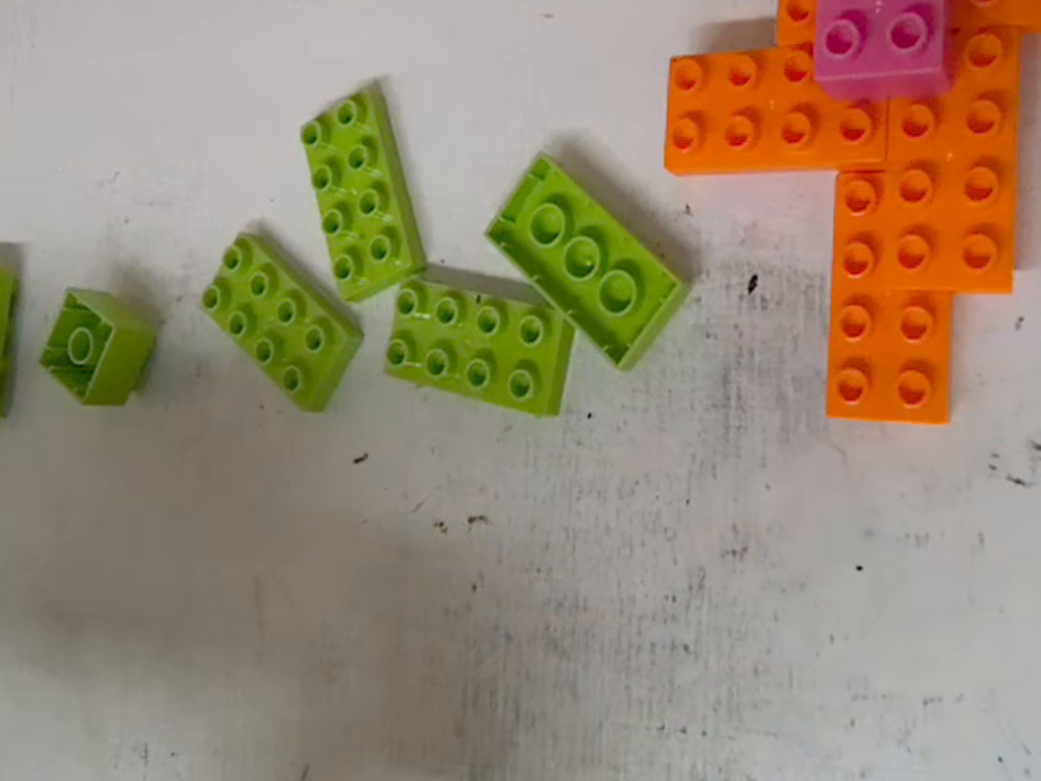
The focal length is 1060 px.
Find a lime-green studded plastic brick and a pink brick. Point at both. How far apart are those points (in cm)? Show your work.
Lime-green studded plastic brick: pixel (301, 338), depth: about 36.9 cm
Pink brick: pixel (878, 51), depth: about 26.3 cm
Offset across the image: about 18.4 cm
Depth offset = 36.9 - 26.3 = 10.6 cm
Distance = sqrt(offset across the image^2 + depth offset^2) = sqrt(18.4^2 + 10.6^2) = 21.2 cm
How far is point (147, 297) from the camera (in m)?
0.413
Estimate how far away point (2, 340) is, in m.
0.440
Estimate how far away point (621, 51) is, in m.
0.335
